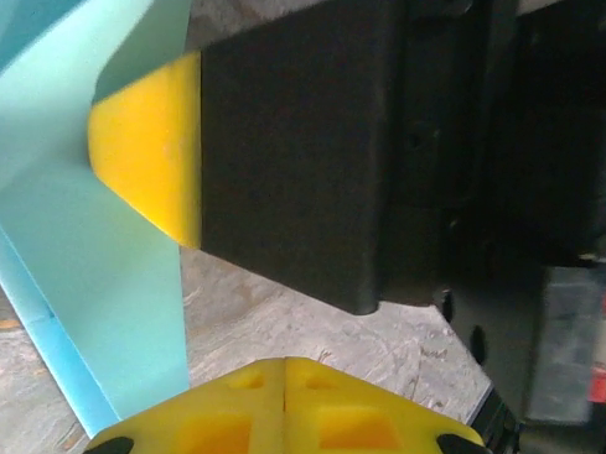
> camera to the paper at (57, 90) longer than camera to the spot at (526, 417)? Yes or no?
Yes.
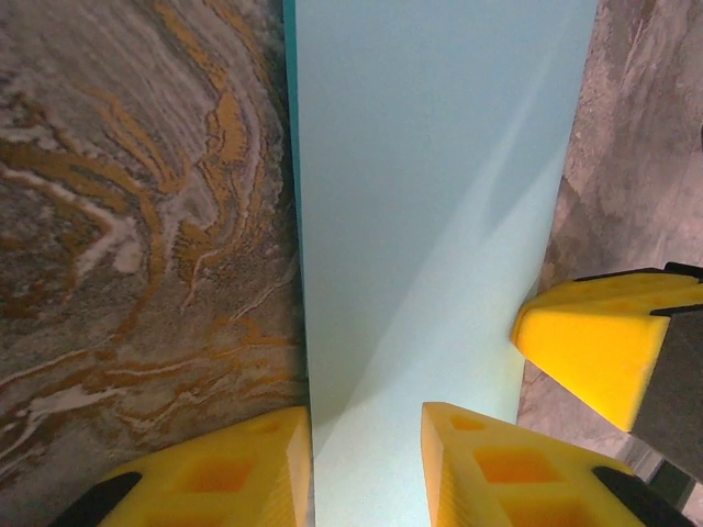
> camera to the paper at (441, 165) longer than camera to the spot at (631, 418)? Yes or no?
No.
